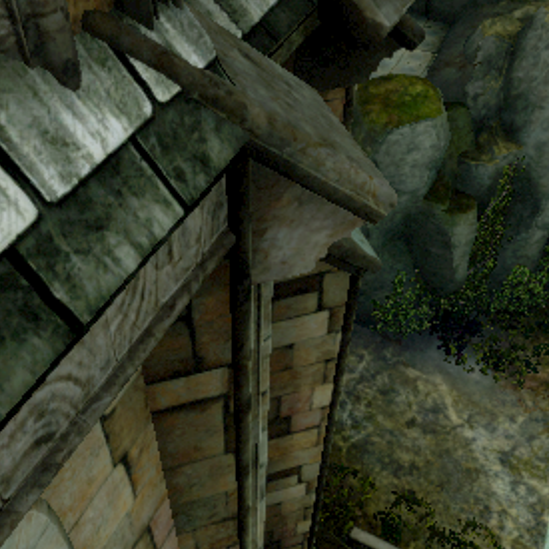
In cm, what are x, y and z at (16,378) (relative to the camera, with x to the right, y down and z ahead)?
(-60, 24, 140)

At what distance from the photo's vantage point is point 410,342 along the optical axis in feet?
64.6

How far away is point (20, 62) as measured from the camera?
5.10 ft

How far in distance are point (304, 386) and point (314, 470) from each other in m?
2.13

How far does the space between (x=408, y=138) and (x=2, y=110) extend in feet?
50.0

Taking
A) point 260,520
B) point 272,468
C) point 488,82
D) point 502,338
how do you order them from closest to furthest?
1. point 260,520
2. point 272,468
3. point 488,82
4. point 502,338

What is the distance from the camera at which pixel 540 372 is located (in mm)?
19195

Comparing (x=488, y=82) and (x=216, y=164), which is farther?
(x=488, y=82)

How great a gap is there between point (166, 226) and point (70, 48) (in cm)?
54

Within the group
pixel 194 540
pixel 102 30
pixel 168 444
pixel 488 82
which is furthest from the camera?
pixel 488 82

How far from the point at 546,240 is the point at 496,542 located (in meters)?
8.22

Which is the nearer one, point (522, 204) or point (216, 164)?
point (216, 164)

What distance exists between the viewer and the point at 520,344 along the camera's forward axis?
778 inches

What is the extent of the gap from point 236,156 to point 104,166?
577mm

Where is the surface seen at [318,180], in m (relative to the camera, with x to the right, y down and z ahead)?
(0.15, -0.35, 2.40)

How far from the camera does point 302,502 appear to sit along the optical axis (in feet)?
30.9

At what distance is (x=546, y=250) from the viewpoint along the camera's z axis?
63.3 ft

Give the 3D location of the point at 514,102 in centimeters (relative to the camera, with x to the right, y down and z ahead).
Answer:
(588, -432, 1711)

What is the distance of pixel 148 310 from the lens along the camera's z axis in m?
2.13

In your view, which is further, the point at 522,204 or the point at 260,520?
the point at 522,204

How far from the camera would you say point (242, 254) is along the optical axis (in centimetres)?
259

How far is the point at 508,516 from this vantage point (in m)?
16.0

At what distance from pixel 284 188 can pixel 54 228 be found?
1.10 m
